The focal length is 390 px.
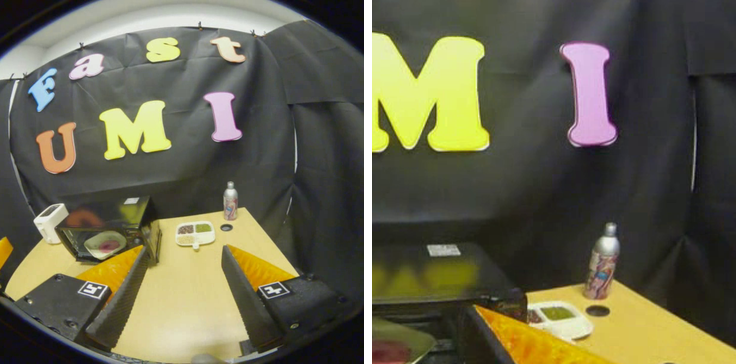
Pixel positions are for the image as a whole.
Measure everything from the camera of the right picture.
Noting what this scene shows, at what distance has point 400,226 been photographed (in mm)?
737

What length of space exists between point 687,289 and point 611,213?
15.43 inches

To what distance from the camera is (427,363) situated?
44.9cm

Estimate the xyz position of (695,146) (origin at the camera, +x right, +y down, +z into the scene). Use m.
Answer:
(0.465, -0.110, 1.151)

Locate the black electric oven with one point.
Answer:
(380,275)

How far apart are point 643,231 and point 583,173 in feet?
0.951

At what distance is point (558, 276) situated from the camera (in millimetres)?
983

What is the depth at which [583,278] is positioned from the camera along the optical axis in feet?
3.366

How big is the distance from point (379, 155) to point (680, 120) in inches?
34.32

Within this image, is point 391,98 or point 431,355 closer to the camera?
point 431,355

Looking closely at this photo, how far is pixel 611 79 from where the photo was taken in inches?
39.12

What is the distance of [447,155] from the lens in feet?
2.572

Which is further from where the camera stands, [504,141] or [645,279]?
[645,279]

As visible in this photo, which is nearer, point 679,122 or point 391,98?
point 391,98

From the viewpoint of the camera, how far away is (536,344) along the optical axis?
12.6cm

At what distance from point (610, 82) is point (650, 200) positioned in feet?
1.258

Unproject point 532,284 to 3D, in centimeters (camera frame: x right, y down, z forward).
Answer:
(-3.8, 28.9, 94.2)

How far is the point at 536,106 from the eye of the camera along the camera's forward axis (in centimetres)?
88.6
